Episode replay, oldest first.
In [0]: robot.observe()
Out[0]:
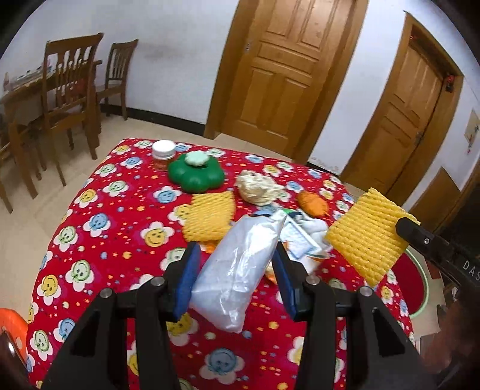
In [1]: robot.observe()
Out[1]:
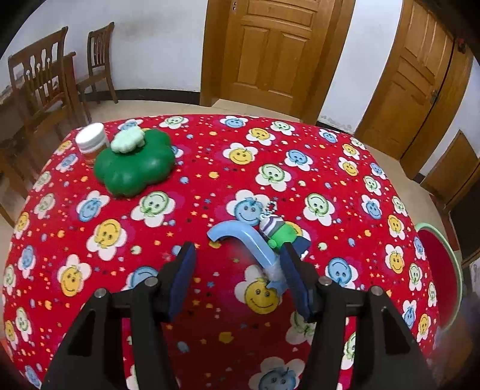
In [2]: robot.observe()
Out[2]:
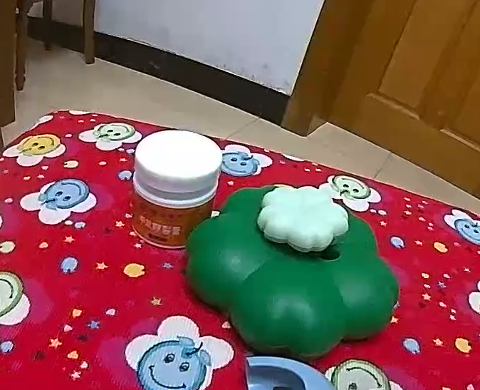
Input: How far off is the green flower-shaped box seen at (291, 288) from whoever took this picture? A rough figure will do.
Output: 0.16 metres
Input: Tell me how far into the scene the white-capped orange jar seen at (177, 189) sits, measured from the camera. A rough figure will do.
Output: 0.19 metres
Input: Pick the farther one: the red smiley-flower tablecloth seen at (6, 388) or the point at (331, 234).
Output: the point at (331, 234)
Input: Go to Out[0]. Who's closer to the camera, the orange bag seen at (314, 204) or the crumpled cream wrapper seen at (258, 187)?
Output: the crumpled cream wrapper
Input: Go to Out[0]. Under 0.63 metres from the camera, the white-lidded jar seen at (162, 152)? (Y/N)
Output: Y
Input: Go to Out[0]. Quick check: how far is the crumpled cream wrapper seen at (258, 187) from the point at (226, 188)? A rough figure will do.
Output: 0.07 metres
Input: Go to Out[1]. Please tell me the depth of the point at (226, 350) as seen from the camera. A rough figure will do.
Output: 0.09 metres
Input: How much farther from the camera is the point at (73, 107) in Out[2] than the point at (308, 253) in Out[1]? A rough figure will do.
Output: 1.38 metres
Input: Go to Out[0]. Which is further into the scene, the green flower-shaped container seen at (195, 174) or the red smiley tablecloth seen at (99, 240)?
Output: the green flower-shaped container
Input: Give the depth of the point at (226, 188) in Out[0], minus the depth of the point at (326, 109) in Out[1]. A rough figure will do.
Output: -0.89 metres
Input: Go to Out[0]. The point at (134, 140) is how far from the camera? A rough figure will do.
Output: 0.36 metres
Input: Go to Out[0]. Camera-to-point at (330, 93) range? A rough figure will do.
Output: 1.15 metres
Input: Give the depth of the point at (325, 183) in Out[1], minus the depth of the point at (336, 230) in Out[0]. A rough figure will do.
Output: 0.04 metres
